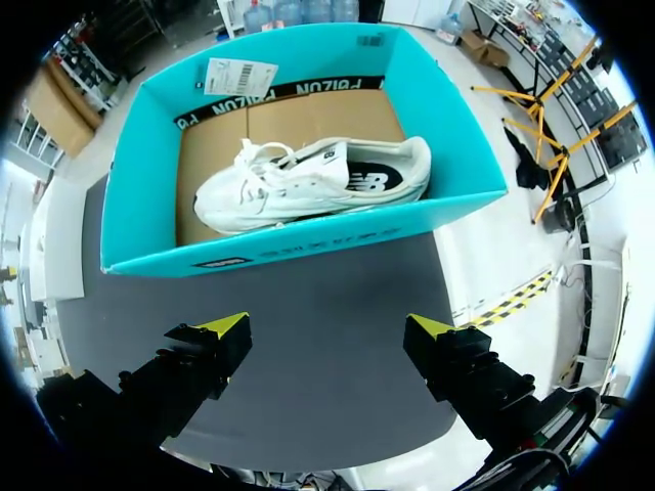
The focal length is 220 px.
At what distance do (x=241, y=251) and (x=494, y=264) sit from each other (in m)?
1.435

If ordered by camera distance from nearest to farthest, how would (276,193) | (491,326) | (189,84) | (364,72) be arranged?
(276,193) < (189,84) < (364,72) < (491,326)

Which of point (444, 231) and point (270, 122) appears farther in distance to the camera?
point (444, 231)

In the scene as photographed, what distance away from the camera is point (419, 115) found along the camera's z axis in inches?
9.78

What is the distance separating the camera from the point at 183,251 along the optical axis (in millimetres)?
130

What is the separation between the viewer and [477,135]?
15.8 cm

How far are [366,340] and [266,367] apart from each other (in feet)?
0.483

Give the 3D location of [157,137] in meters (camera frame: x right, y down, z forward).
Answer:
(-0.267, -0.161, 0.231)

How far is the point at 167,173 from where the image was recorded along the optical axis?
0.873ft

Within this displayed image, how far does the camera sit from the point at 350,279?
0.283 meters

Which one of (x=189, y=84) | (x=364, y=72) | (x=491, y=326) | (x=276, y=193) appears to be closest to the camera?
(x=276, y=193)

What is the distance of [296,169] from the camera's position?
20.1cm

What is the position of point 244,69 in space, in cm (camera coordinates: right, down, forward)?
(-12.5, -25.7, 23.1)

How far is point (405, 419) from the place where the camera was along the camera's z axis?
0.802 ft

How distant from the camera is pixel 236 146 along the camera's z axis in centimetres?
30.6

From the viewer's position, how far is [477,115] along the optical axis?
4.067 ft

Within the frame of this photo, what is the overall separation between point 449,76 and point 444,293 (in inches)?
82.81

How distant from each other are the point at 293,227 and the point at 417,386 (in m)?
0.305

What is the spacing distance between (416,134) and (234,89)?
296mm

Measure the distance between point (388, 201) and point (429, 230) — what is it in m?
0.112

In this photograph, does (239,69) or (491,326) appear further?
(491,326)

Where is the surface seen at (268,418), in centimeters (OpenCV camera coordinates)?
(-9.3, 27.9, 24.4)

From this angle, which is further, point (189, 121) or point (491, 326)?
point (491, 326)
